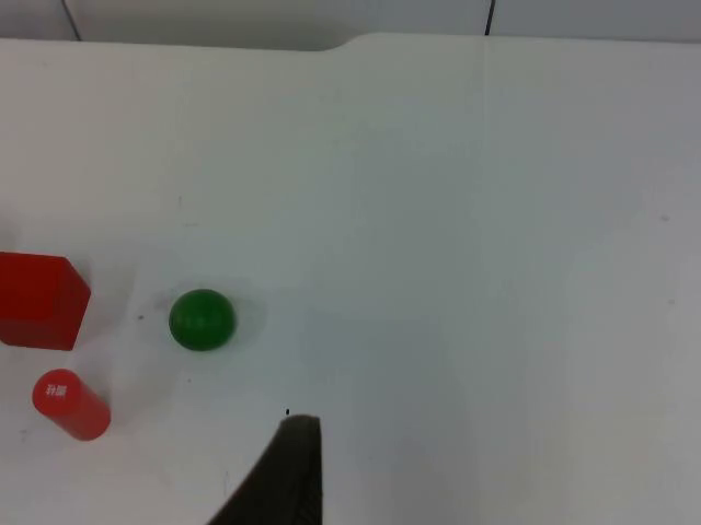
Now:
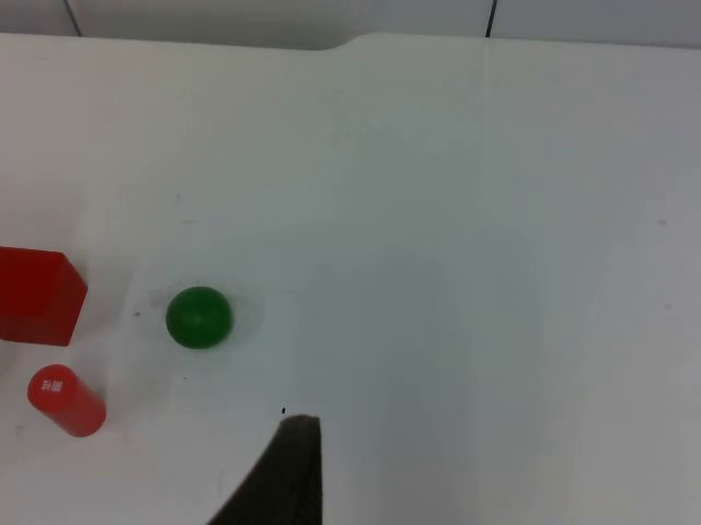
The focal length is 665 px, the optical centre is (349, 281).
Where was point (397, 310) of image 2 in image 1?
[399, 309]
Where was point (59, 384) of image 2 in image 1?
[63, 388]
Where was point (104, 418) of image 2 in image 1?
[109, 422]
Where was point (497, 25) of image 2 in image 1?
[496, 23]
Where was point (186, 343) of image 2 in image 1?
[190, 346]
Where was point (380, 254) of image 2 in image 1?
[382, 254]
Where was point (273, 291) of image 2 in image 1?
[275, 292]
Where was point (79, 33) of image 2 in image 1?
[78, 36]
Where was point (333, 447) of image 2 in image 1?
[338, 448]
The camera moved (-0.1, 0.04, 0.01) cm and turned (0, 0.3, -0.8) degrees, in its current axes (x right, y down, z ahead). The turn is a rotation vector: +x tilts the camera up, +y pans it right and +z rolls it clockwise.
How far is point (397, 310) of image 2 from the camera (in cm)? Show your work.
Match in image 1: (399, 309)
Lens distortion: small
With the camera's turn undone = (399, 309) rotated by (0, -0.3, 0.8) degrees = (395, 310)
Disparity in x = 395 - 397 = -2 px, too small to triangulate
Estimated depth ~ 49.0 cm
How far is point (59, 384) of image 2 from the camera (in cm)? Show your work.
Match in image 1: (63, 388)
Lens distortion: small
With the camera's turn undone = (63, 388) rotated by (0, -0.3, 0.8) degrees = (57, 384)
Disparity in x = 57 - 59 = -2 px, too small to triangulate
Estimated depth ~ 39.6 cm
